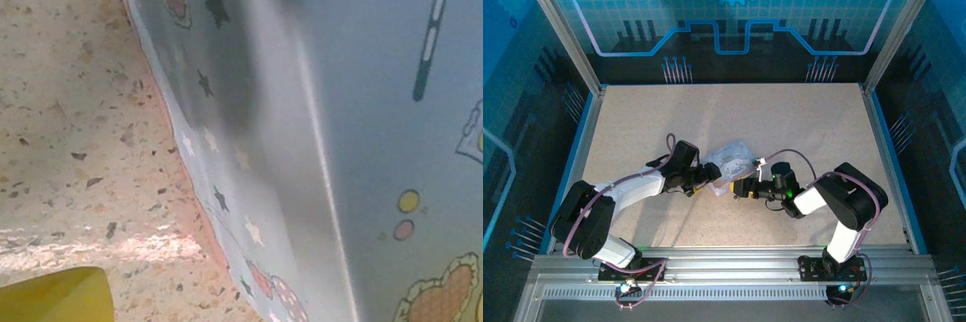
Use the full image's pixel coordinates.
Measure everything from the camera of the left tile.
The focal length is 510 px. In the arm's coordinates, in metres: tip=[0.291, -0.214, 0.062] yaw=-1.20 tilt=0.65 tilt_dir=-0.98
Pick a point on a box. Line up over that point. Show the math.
Box: pixel (427, 58)
Spot straight below the gripper: (304, 295)
Offset right in the picture ≈ 0.002 m
Offset up in the picture ≈ 0.049 m
Picture right, in the arm's axes = (cos(yaw), sin(yaw)) = (cos(-1.20), sin(-1.20)) = (0.362, -0.932)
Picture up, in the arm's axes = (-sin(yaw), cos(yaw)) = (0.932, 0.362)
Move = offset right × picture right + offset up × picture up = 0.002 × (0.362, -0.932) + 0.049 × (0.932, 0.362) = (0.046, 0.016) m
Goal = tip + move = (0.291, -0.214) + (0.046, 0.016) = (0.337, -0.198) m
Length of the move = √(0.046² + 0.016²) = 0.049 m
Lined up before moving (within 0.02 m)? 0.049 ≥ 0.02, so no
